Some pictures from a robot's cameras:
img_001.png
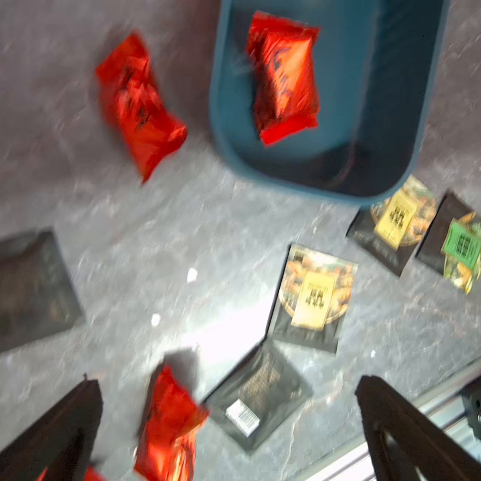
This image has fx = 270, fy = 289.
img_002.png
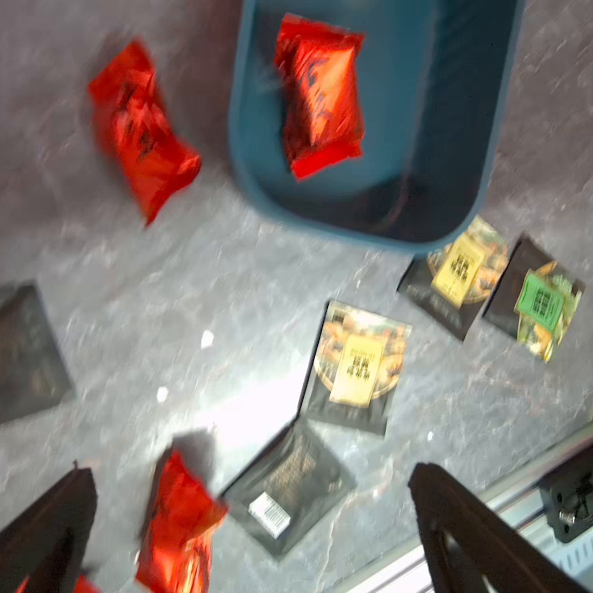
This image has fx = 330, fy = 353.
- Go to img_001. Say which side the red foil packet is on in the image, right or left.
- left
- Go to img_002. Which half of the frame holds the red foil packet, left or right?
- left
